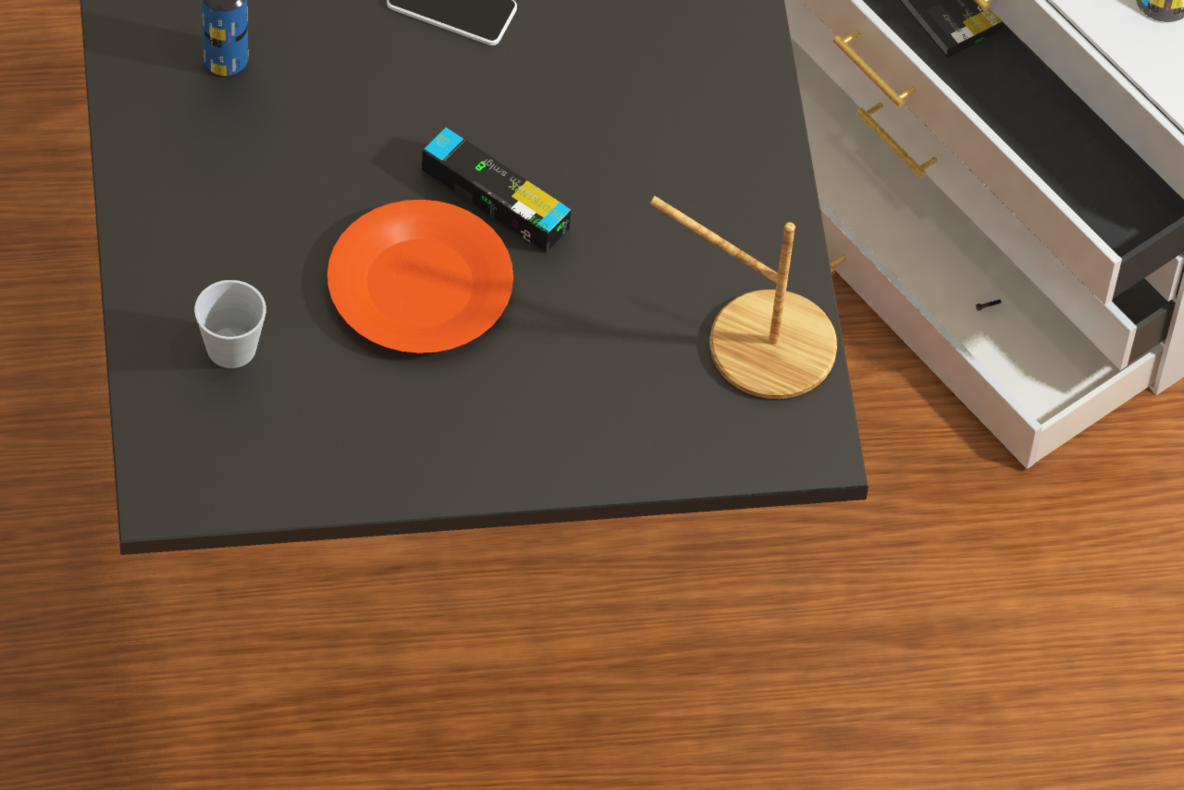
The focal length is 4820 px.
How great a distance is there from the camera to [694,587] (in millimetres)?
6260

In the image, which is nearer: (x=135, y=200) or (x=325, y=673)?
(x=135, y=200)

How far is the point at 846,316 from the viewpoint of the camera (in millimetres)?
6504

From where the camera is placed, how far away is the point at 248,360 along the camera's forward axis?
547.8 cm

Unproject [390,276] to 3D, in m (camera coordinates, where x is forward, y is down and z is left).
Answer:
(5.553, -0.137, 0.232)

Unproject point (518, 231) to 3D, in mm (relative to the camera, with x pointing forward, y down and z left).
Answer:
(5593, -189, 85)

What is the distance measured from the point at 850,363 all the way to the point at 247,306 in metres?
1.24

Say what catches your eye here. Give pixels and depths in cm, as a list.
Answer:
- cup (230, 321): 549.7 cm
- plate (420, 276): 555.5 cm

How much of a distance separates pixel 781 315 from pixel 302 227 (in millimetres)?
573

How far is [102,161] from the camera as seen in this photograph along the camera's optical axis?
221.57 inches

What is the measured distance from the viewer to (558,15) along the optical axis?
577.7cm

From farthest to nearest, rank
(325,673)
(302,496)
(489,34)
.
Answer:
(325,673)
(489,34)
(302,496)

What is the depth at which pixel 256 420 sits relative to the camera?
5.44 metres

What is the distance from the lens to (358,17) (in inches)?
226.81

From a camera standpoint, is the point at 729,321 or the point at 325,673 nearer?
the point at 729,321

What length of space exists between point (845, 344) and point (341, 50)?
1040 mm

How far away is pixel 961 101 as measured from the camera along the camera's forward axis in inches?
243.64

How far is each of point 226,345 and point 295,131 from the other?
0.35 meters
